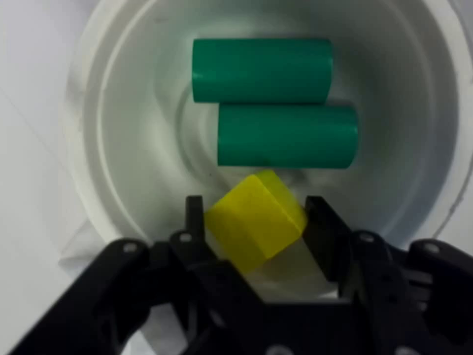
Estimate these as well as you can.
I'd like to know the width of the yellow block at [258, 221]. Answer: 4.0cm
